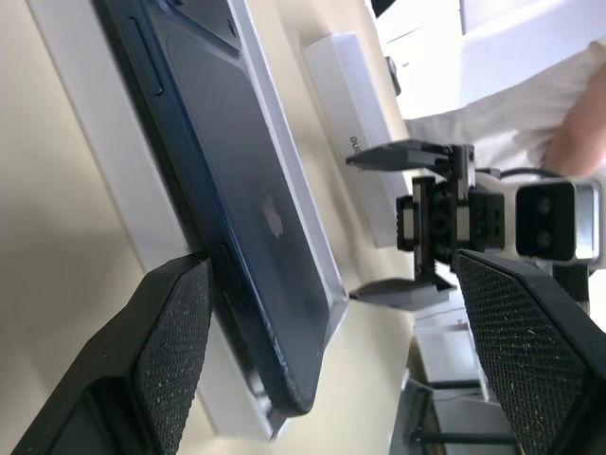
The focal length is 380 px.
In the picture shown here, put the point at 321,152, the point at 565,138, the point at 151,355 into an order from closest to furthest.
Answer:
1. the point at 151,355
2. the point at 321,152
3. the point at 565,138

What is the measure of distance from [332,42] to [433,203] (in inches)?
7.64

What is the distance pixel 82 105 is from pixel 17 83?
16 mm

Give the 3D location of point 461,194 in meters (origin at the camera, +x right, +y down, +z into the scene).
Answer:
(0.095, -0.021, 0.224)

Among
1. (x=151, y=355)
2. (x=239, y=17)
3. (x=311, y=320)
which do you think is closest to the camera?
(x=151, y=355)

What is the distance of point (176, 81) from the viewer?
9.3 cm

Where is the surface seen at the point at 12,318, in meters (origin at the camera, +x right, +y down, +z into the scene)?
(-0.068, 0.021, 0.085)

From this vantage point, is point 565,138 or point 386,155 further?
point 565,138

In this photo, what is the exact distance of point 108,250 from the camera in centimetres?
10.8

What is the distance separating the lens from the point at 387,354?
0.326m

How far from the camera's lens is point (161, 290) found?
71mm

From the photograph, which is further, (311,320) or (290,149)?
(290,149)

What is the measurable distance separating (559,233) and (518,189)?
0.036 m

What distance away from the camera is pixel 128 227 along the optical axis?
0.114 m

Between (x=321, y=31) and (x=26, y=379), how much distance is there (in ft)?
1.314

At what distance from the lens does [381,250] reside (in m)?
0.394

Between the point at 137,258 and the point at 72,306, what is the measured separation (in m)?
0.023

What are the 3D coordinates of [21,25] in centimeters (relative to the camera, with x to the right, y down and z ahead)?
(-8.0, -5.8, 10.4)

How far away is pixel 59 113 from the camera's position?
10.7 cm

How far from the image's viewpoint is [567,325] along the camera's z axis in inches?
2.46

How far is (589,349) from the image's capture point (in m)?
0.058

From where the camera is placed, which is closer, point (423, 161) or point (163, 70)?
point (163, 70)

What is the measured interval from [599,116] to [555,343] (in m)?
0.936
